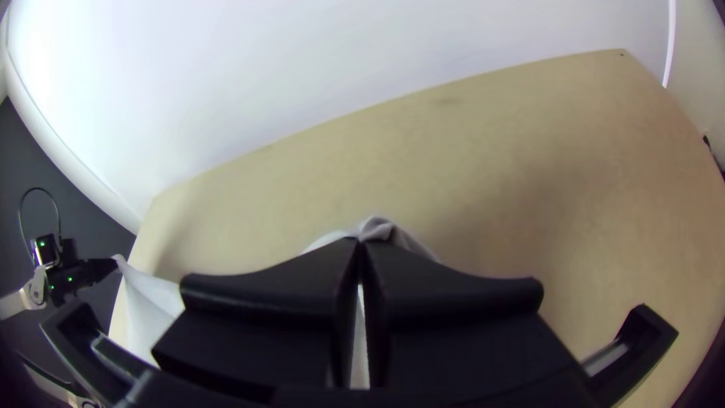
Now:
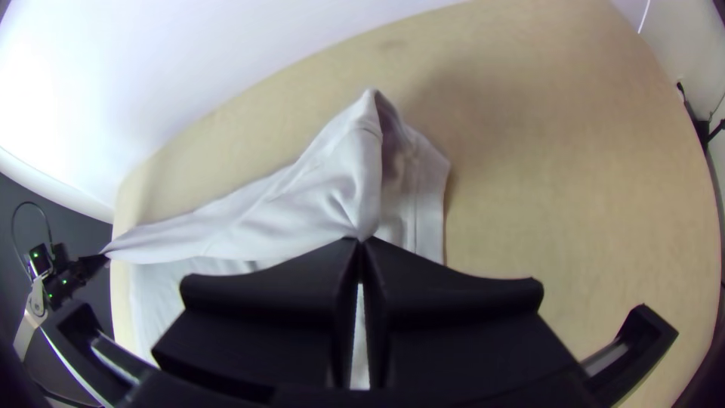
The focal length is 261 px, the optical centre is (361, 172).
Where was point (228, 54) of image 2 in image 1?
[294, 93]
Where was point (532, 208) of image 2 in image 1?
[569, 244]
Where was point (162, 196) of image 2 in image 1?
[202, 213]
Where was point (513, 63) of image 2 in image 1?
[552, 118]
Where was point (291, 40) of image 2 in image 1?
[354, 89]
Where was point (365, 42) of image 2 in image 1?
[422, 98]
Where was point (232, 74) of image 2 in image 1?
[294, 113]
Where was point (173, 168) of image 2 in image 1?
[219, 189]
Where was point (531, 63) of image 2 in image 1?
[568, 117]
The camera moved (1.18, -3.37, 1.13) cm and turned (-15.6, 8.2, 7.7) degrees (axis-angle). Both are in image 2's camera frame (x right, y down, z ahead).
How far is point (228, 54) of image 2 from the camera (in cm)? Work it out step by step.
Match in image 1: (294, 93)
Lens distortion: too large to triangulate
Depth by eye ≈ 30.7 cm
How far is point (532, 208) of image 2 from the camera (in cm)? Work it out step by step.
Match in image 1: (569, 244)
Lens distortion: too large to triangulate
Depth by eye ≈ 15.1 cm
